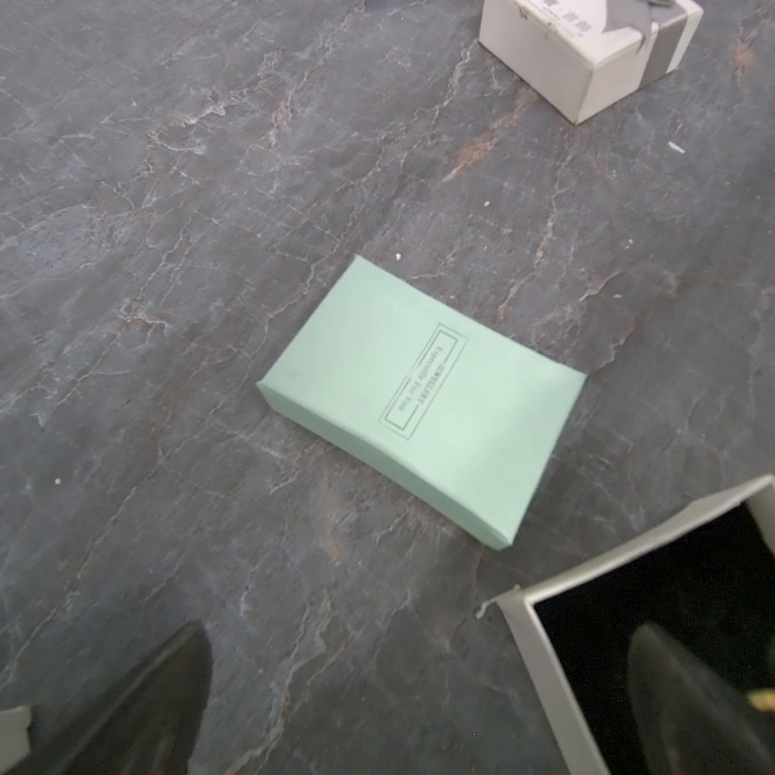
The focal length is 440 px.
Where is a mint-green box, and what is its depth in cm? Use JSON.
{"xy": [445, 405], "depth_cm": 12.1}
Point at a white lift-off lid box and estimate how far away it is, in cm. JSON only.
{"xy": [570, 44], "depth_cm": 19.3}
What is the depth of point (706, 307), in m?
0.171
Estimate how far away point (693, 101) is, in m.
0.219
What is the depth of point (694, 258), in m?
0.180
